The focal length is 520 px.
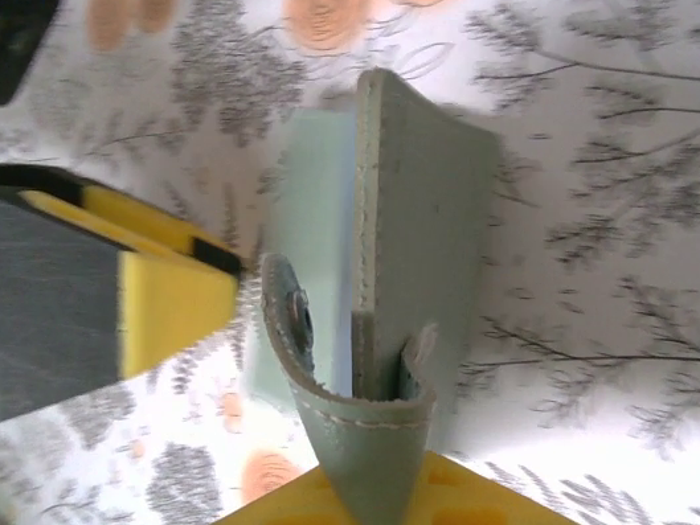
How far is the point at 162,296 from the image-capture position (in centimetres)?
14.1

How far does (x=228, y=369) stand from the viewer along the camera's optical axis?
222 millimetres

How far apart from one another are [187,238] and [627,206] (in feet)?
0.48

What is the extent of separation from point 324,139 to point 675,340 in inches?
5.11

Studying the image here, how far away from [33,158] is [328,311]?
0.24 meters

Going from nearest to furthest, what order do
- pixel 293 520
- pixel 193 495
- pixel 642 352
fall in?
pixel 293 520 → pixel 642 352 → pixel 193 495

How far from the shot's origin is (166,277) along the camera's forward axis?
0.14 m

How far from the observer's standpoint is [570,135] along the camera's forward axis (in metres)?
0.14

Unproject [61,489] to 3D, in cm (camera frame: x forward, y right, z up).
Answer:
(31.0, -17.2, -13.6)

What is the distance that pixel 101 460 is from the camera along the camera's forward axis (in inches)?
11.16

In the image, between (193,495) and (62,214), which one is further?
(193,495)

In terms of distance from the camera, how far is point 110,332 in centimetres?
13.6

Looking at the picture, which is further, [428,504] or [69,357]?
[69,357]

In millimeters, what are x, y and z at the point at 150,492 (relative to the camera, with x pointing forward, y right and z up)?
(257, -100, -115)

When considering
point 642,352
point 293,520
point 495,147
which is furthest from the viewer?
point 495,147

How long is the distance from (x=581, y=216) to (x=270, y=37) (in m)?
0.14

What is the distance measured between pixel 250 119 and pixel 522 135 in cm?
11.3

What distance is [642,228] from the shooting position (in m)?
0.13

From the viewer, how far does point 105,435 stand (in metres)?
0.28

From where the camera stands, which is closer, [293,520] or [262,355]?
[293,520]

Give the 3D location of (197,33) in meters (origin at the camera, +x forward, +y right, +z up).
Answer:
(0.233, -0.066, 0.100)

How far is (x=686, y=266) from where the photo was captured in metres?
0.12

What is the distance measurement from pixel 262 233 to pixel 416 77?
0.09 meters
